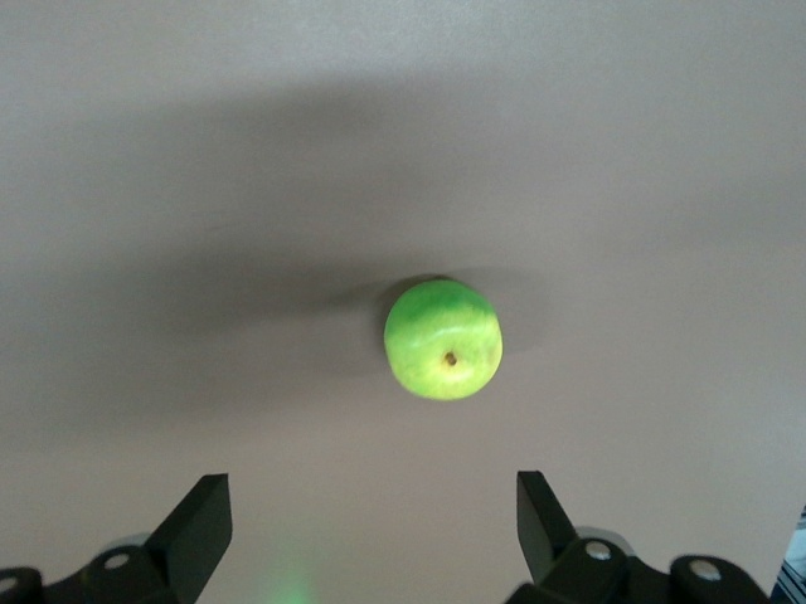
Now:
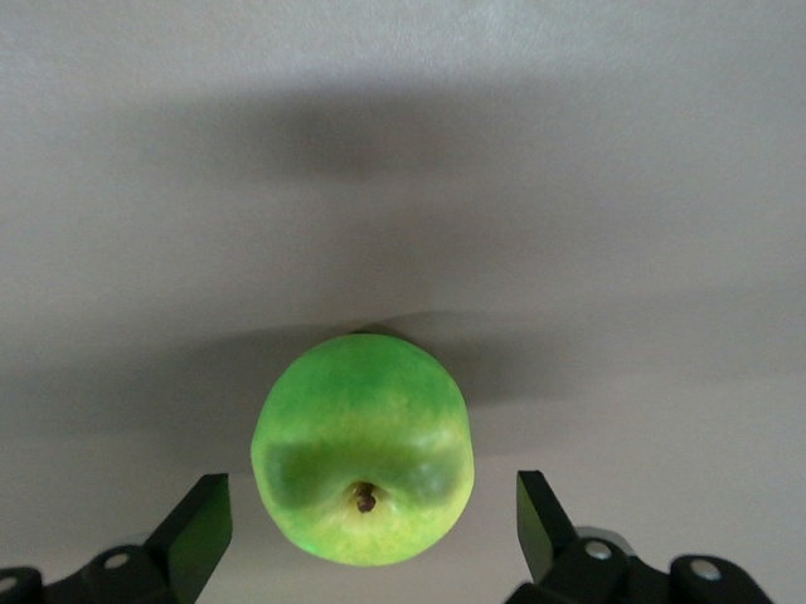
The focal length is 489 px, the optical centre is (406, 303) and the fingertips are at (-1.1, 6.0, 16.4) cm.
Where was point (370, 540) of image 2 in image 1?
[454, 382]
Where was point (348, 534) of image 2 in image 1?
[442, 378]
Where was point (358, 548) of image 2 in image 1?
[447, 386]
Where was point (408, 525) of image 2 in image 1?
[473, 372]
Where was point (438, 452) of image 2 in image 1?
[486, 334]
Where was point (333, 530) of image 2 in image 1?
[435, 377]
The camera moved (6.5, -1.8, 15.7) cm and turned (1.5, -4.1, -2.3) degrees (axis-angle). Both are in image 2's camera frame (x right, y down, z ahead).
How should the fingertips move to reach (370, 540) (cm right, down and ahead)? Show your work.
Match in image 1: (454, 382)
Lens distortion: small
Corrected for the turn = (454, 382) rotated by (-1.5, 4.1, 2.3) degrees = (486, 399)
Disparity in y = 399 - 540 = -141 px
Pixels from centre = 399 - 303 = 96 px
Depth = (focal length * move down - pixels from centre * move ahead) / disparity = (489 * (-1.8) - 96 * 15.7) / (-141) = (-880.2 - 1507.2) / (-141) = -2387.4 / (-141) = 16.9 cm
Right of the camera = (x - centre x) * depth / focal length = (370 - 406) * 16.9 / 489 = -1.2 cm
Down from the camera = (y - centre y) * depth / focal length = (540 - 303) * 16.9 / 489 = 8.2 cm
From the fingertips = (right, down, depth) - fingertips = (-1.2, 8.2, 16.9) - (-1.1, 6.0, 16.4) = (-0.1, 2.2, 0.5) cm
Would the fingertips close on that exact spot? no
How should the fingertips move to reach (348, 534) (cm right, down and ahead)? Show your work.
Match in image 1: (442, 378)
Lens distortion: small
Corrected for the turn = (442, 378) rotated by (-1.5, 4.1, 2.3) degrees = (474, 394)
Disparity in y = 394 - 534 = -140 px
Pixels from centre = 394 - 303 = 91 px
Depth = (focal length * move down - pixels from centre * move ahead) / disparity = (489 * (-1.8) - 91 * 15.7) / (-140) = (-880.2 - 1428.7) / (-140) = -2308.9 / (-140) = 16.5 cm
Right of the camera = (x - centre x) * depth / focal length = (348 - 406) * 16.5 / 489 = -2.0 cm
Down from the camera = (y - centre y) * depth / focal length = (534 - 303) * 16.5 / 489 = 7.8 cm
From the fingertips = (right, down, depth) - fingertips = (-2.0, 7.8, 16.5) - (-1.1, 6.0, 16.4) = (-0.9, 1.8, 0.1) cm
Would the fingertips close on that exact spot? no
